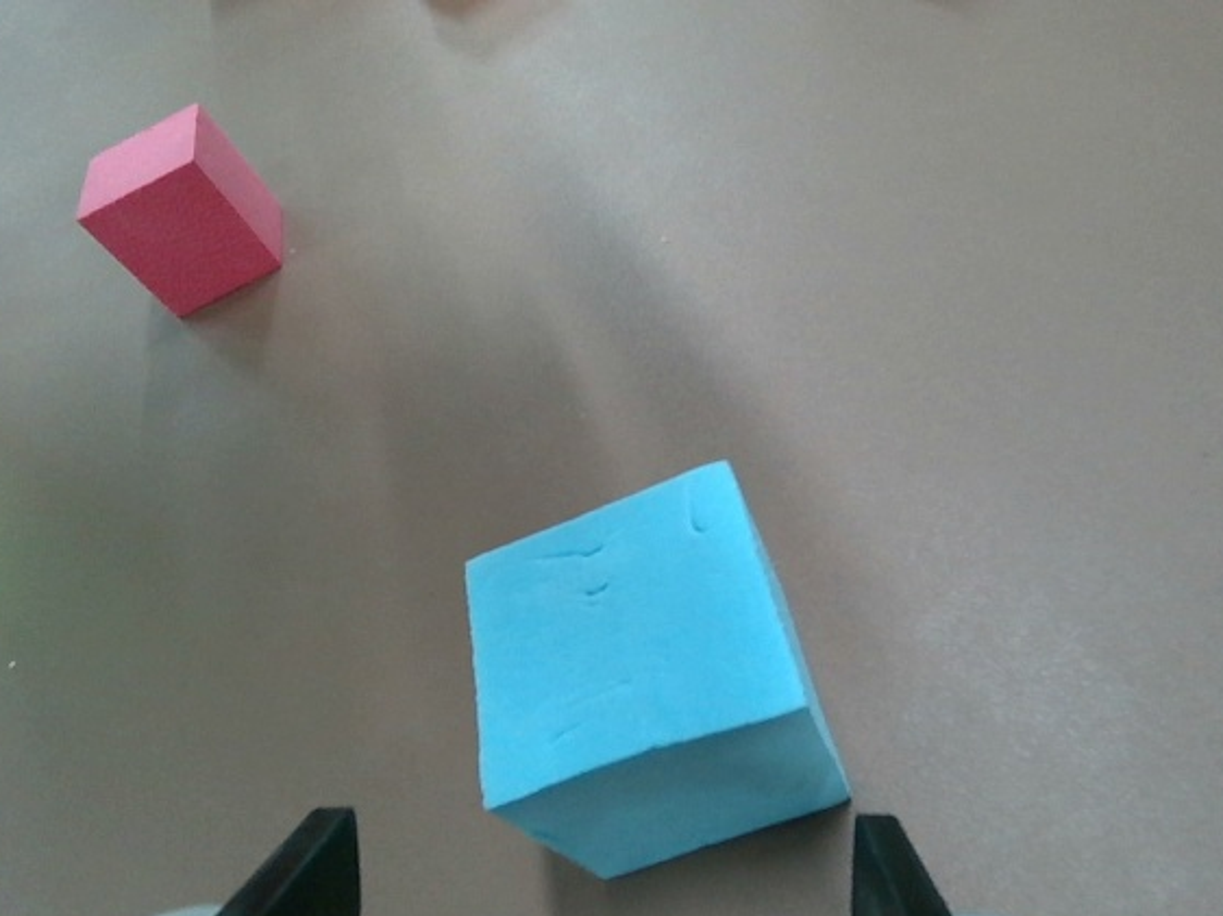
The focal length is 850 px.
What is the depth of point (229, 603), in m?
0.295
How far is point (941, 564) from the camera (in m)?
0.221
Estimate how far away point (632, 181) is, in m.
0.359
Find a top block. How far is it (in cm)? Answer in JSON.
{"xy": [173, 201], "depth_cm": 37.7}
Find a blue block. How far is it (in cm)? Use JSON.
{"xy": [651, 719], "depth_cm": 15.8}
